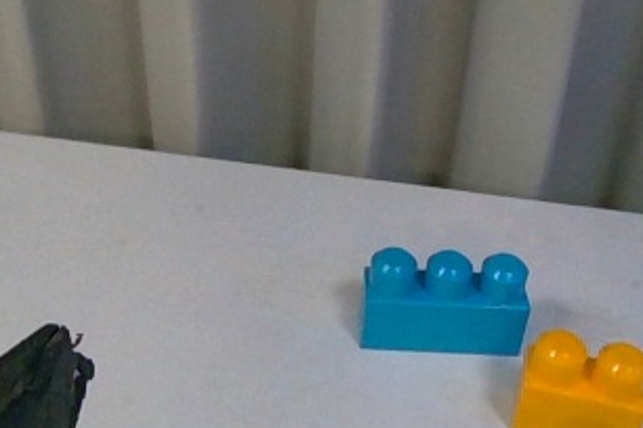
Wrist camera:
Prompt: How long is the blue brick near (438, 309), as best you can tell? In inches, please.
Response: 3.7

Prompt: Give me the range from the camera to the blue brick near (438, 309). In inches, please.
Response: 19.3

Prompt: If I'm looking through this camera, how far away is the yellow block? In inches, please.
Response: 17.1

